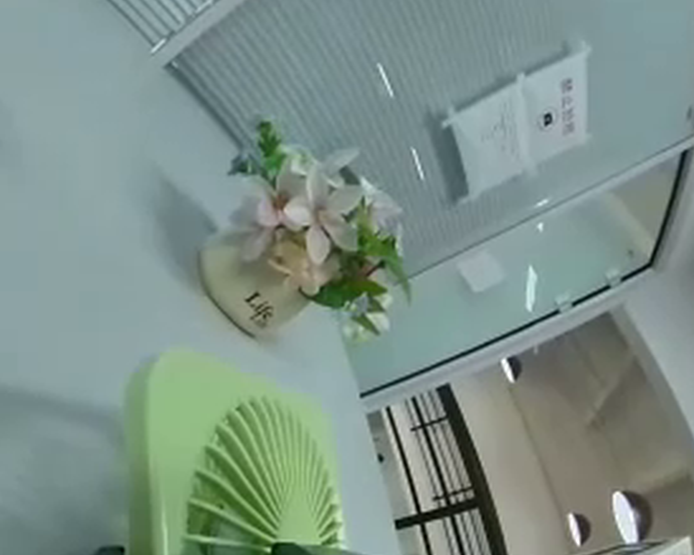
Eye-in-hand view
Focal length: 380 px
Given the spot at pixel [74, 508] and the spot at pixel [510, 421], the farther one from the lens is the spot at pixel [510, 421].
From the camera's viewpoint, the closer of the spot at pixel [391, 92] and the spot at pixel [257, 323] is the spot at pixel [257, 323].
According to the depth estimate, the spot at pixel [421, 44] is 93.5 cm from the camera.
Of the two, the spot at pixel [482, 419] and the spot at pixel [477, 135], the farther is the spot at pixel [482, 419].
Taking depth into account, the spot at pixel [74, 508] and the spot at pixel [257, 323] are 28.1 cm apart.
